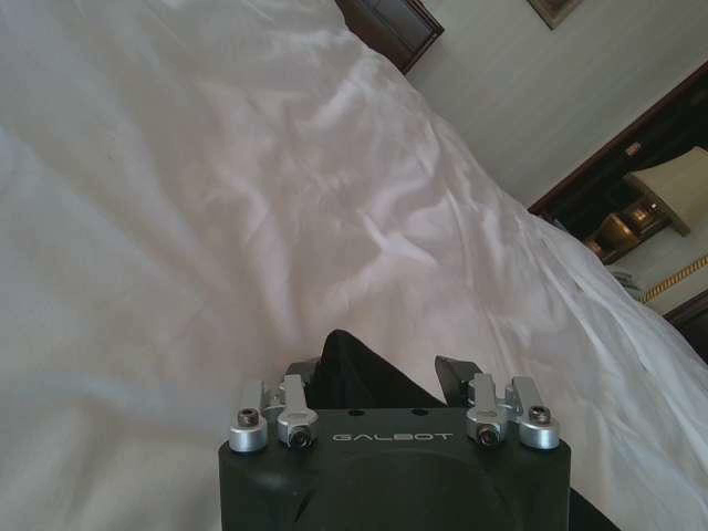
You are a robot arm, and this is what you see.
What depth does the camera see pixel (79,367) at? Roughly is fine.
12 cm.
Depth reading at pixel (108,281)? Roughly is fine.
15 cm.
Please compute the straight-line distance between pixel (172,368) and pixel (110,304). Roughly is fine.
3 cm.
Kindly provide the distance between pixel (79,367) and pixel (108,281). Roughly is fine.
3 cm.
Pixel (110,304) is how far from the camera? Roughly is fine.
14 cm.
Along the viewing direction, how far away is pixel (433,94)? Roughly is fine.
321 cm.
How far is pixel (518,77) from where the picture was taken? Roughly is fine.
312 cm.
